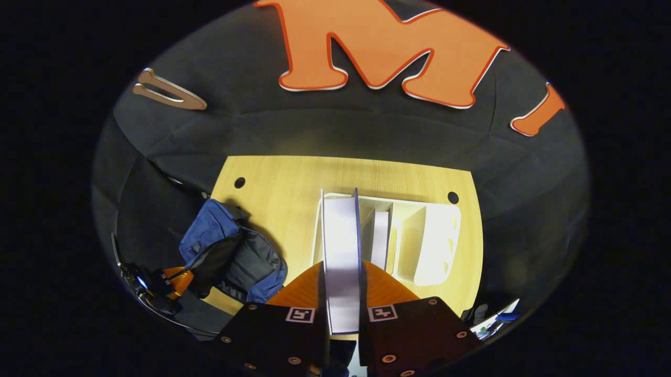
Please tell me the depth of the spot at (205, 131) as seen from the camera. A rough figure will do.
Somewhere near 388 millimeters.
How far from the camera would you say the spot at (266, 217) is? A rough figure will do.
Depth: 541 millimeters.
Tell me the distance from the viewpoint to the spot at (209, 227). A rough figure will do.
Depth: 423 millimeters.
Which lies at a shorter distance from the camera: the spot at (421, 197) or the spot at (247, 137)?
Should be the spot at (247, 137).
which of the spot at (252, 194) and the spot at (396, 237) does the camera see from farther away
I think the spot at (252, 194).
